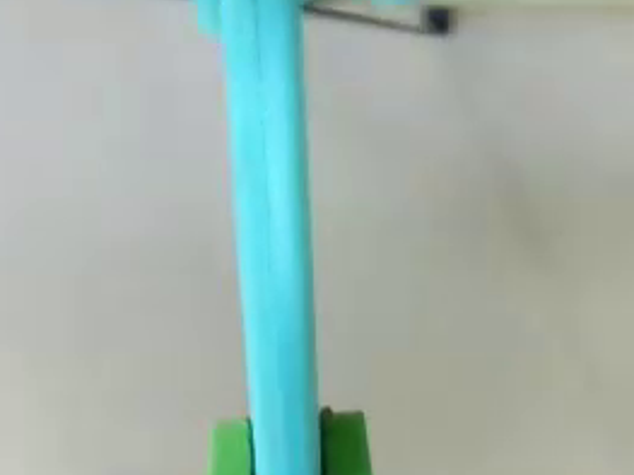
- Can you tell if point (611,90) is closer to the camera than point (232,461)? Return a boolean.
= false
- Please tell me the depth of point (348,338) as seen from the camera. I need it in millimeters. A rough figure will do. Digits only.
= 369
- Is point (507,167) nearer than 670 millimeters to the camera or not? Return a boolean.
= true
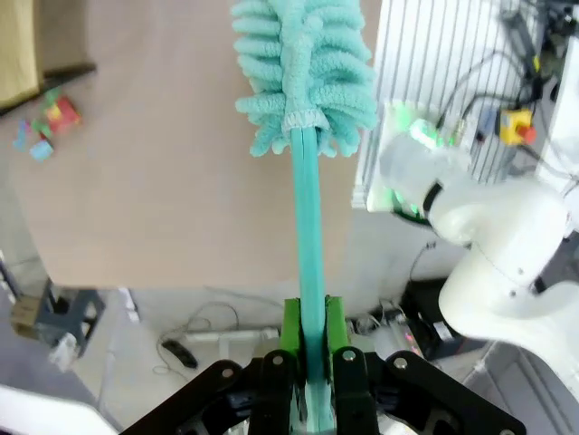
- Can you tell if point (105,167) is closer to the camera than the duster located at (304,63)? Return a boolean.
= false
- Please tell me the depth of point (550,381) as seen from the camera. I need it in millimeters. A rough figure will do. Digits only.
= 2171
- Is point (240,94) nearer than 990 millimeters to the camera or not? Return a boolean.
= true
